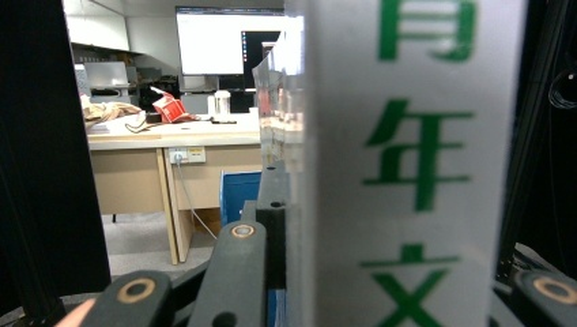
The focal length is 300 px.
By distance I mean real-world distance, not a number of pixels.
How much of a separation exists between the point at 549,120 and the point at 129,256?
2186 mm

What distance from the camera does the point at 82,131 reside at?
105.5 cm

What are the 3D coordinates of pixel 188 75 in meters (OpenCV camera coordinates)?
(-1.399, -1.244, 4.143)

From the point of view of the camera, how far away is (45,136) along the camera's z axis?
1.04 m

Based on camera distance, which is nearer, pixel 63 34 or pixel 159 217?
pixel 63 34

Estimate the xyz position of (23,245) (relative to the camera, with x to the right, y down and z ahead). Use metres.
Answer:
(-0.937, 0.290, 1.039)

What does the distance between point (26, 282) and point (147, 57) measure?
15.586 ft

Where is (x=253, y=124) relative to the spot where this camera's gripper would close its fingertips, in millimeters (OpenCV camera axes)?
(-191, -217, 1464)

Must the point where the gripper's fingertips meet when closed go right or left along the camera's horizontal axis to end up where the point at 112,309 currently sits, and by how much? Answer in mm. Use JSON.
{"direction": "left", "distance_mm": 44}

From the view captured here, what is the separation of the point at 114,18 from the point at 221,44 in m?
2.27

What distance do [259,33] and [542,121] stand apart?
56.98 inches

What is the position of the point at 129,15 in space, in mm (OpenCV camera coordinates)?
(-2569, -2413, 4761)

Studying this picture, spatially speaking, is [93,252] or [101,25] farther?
[101,25]

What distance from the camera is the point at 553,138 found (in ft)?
3.93

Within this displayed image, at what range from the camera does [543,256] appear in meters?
1.35

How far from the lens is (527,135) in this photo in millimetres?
1246

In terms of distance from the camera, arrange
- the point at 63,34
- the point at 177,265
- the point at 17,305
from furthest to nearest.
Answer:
the point at 177,265, the point at 17,305, the point at 63,34

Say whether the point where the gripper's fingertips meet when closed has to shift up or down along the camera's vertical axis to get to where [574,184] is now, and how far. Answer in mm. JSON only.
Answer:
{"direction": "down", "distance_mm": 74}

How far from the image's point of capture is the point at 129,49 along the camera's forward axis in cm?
496.9

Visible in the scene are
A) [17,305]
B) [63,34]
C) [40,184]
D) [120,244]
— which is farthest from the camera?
[120,244]

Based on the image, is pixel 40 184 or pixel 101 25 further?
pixel 101 25

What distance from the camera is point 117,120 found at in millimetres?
1533

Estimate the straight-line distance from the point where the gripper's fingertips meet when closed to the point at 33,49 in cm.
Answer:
124.5

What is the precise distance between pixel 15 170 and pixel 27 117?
0.19 meters

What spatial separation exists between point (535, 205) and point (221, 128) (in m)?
1.53

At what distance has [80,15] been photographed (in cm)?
470.5

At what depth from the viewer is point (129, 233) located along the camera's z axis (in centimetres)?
196.4
